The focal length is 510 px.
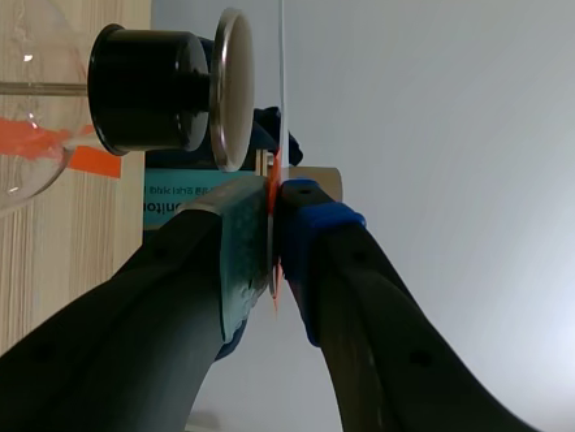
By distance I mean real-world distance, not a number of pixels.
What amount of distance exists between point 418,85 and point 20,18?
0.98m

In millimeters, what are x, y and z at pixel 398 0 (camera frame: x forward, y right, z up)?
(931, 211, 410)

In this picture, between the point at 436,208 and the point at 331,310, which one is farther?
the point at 436,208

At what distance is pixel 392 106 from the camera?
3.537 ft

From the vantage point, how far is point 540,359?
5.608 ft

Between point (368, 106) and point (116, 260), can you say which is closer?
point (116, 260)

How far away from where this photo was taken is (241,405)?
2084 mm

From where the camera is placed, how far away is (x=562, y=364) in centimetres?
172.5

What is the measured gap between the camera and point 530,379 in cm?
180.5

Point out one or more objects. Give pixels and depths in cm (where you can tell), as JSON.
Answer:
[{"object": "metal cap", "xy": [230, 89], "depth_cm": 14.8}, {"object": "paddle", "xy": [282, 55]}]

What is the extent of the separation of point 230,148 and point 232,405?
209.1 cm

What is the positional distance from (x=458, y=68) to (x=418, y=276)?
0.65 metres

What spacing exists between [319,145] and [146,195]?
643mm

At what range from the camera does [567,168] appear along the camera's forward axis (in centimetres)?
114.7

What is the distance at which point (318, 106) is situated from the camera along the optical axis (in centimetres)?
109.5

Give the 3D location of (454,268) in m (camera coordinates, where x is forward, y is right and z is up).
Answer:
(1.415, 0.471, -0.148)

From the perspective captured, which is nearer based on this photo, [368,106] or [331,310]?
[331,310]

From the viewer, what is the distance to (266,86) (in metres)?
1.08
